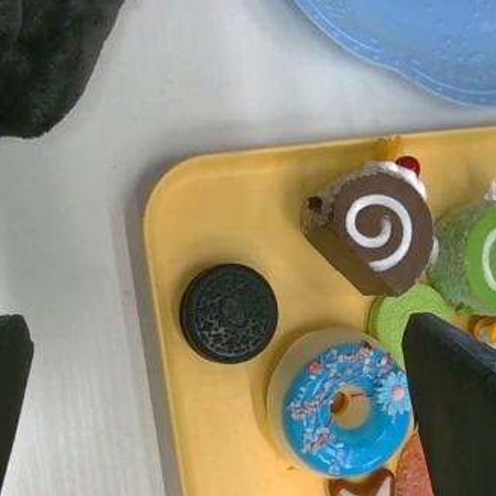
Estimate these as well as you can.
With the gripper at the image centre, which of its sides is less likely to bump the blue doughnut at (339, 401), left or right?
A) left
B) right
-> A
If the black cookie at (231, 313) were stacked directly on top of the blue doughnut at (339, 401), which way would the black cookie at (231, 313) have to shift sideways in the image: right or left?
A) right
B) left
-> A
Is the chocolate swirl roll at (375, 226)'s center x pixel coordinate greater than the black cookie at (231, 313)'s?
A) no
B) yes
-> B
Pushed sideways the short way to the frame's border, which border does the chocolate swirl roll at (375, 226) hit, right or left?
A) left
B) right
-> B
